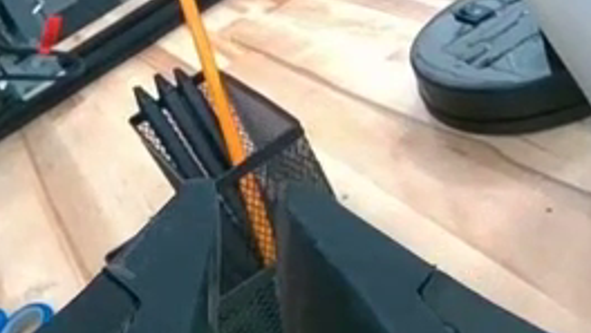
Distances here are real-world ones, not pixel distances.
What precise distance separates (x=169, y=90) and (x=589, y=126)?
0.702 ft

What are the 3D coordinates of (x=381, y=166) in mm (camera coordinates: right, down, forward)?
(48, -1, 434)

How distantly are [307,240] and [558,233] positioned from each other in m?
0.280

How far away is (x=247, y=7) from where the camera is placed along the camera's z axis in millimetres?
713

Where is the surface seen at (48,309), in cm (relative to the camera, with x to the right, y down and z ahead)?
(-15.0, 8.7, 43.5)

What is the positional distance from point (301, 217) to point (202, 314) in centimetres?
2.7

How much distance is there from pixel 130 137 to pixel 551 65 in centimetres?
33.3

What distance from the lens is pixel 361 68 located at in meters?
0.532

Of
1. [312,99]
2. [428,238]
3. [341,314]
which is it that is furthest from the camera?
[312,99]

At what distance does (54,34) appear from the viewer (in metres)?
0.768

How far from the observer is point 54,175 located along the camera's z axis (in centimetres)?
59.2

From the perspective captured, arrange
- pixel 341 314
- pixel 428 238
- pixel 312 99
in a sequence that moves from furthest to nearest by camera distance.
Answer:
pixel 312 99
pixel 428 238
pixel 341 314

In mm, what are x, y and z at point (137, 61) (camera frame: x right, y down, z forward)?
(-160, -106, 719)

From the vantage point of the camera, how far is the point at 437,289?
0.076 metres

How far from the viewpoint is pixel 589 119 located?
39.6 centimetres

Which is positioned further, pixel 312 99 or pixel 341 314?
pixel 312 99

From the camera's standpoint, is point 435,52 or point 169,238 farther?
point 435,52

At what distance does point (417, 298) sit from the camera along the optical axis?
7.3 cm

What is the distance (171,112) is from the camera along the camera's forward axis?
0.365 meters

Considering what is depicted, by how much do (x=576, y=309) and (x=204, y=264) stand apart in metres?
0.266

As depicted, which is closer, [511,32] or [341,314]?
[341,314]

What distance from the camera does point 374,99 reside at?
49.0 centimetres
